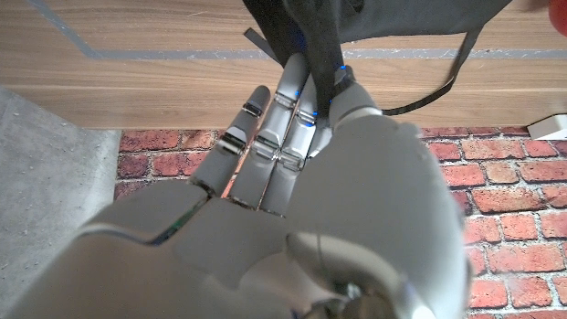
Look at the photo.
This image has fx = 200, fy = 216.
Between point (x=123, y=186) and point (x=519, y=88), which is nearer the lens? Answer in a sentence. Looking at point (x=519, y=88) and point (x=123, y=186), the camera sits closer to point (x=519, y=88).
Can you tell how far point (x=209, y=6) is from the camera? Answer in a sentence. Along the camera's viewing axis, point (x=209, y=6) is 273 millimetres out.
Taking 180 millimetres as the threshold, is point (x=372, y=81) beyond it from the camera? Yes
Quick one: depth of point (x=408, y=22)? Answer in a sentence. From the viewpoint of this photo, point (x=408, y=22) is 271 millimetres away.
